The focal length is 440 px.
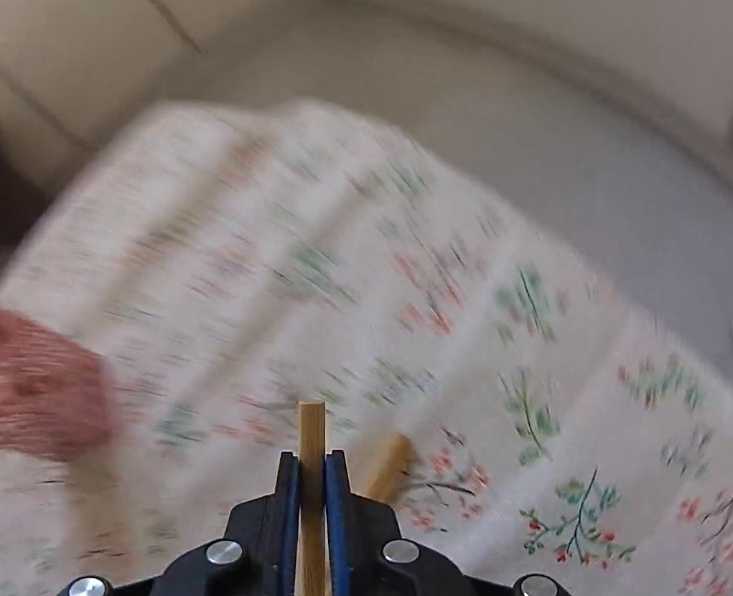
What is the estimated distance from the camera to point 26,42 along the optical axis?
2.237 feet

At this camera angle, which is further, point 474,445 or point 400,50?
point 400,50

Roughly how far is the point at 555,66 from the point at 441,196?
2.056ft

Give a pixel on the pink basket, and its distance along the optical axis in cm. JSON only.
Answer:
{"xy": [40, 393], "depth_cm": 21.0}

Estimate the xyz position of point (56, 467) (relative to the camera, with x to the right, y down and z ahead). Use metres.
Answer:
(-0.240, 0.126, 0.263)

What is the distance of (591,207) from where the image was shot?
1.726 ft

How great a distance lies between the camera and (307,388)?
0.758ft

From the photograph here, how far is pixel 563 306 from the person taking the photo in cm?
20.9

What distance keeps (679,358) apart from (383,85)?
2.446 feet

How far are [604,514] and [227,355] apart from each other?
0.22 metres

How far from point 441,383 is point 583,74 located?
689mm

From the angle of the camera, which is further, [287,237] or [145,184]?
[145,184]

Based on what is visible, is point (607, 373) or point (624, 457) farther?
point (607, 373)

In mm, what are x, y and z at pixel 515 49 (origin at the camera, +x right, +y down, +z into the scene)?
(298, -485, 724)

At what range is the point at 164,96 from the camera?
1036mm

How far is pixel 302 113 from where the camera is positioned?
36.0cm

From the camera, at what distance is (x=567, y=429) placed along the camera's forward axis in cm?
18.2

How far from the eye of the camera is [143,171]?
0.39 metres
